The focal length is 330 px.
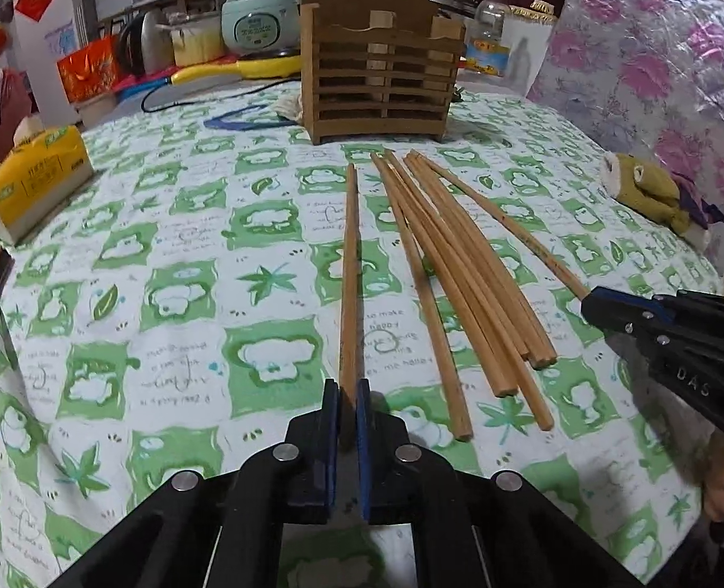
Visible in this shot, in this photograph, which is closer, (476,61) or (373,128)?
(373,128)

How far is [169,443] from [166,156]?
0.27 m

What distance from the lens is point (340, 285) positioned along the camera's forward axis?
0.543 feet

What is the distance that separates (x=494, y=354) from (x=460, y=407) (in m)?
0.03

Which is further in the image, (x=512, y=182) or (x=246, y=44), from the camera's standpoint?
(x=246, y=44)

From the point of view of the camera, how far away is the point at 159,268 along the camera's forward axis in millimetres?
161

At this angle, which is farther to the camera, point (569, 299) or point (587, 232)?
point (587, 232)

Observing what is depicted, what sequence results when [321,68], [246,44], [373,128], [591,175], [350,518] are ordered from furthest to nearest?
[246,44] → [591,175] → [373,128] → [321,68] → [350,518]

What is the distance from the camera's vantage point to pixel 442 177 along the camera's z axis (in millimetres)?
258

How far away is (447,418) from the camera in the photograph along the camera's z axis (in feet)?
0.40

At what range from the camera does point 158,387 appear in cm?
11.6

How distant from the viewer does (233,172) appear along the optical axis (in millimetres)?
233

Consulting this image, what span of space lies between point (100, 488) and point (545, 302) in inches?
9.60

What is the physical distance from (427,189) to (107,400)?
243 millimetres

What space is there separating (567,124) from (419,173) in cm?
50.1

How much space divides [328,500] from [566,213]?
292 millimetres

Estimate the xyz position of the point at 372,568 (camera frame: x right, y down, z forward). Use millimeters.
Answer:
(5, 91, 80)

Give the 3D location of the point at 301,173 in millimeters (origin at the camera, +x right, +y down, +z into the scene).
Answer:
(-46, -94, 237)

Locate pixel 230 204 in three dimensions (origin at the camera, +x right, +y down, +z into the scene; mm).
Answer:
(-89, -62, 204)

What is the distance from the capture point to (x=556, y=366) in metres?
0.14

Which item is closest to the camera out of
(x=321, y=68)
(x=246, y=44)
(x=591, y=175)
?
(x=321, y=68)

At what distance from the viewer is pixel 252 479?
0.06m

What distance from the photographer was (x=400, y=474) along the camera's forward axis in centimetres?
7.0
